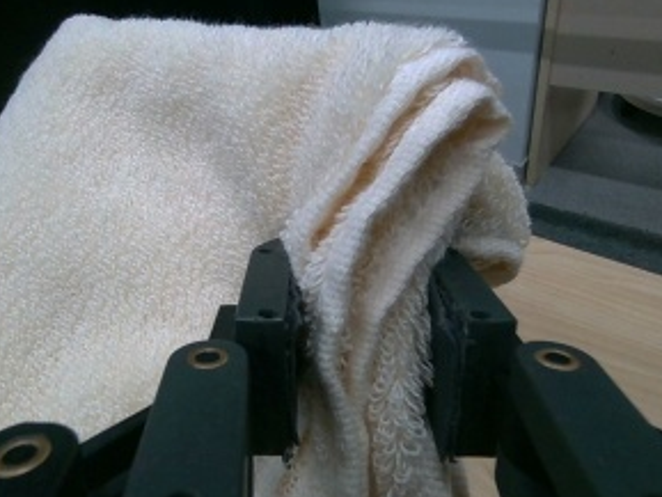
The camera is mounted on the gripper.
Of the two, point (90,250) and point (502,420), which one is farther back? Point (90,250)
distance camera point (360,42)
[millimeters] 88 mm
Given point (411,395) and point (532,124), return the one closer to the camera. Point (411,395)
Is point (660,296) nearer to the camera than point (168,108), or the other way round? Point (168,108)
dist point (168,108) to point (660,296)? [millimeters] 438 mm
